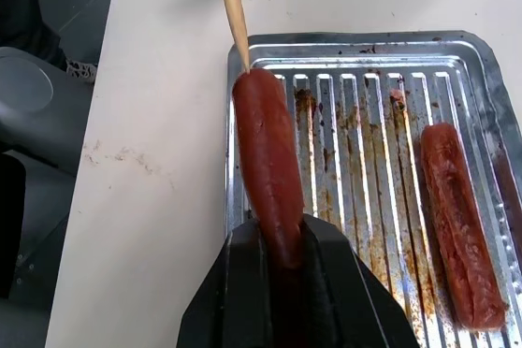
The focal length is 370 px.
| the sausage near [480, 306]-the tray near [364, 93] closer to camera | The sausage |
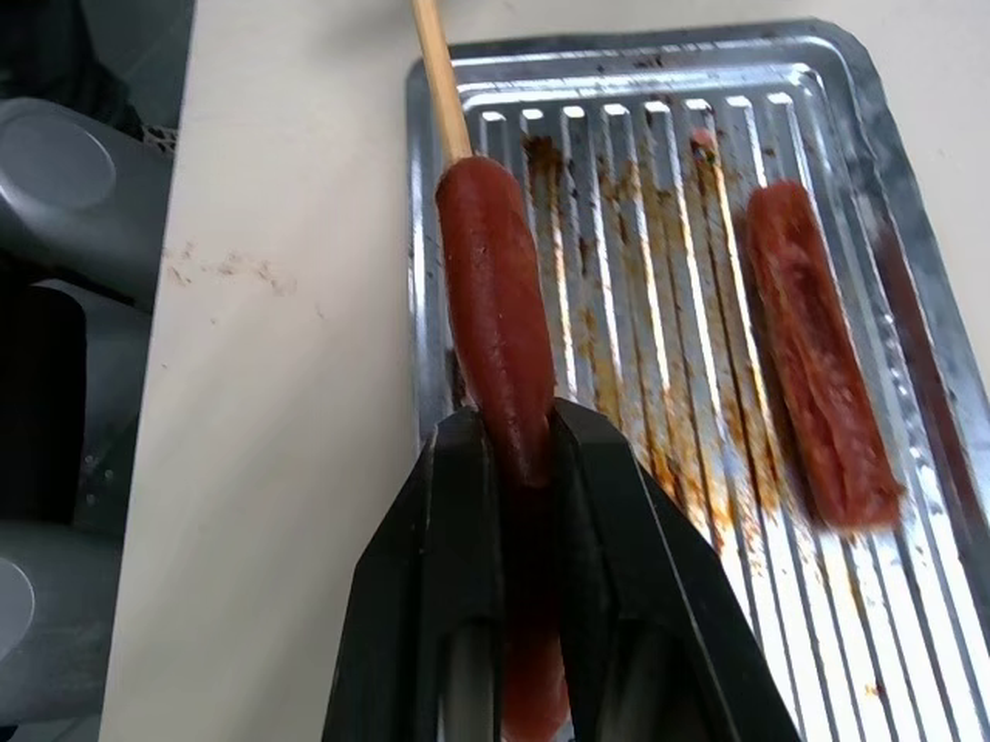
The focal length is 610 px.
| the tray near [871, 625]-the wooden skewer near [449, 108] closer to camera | The wooden skewer |
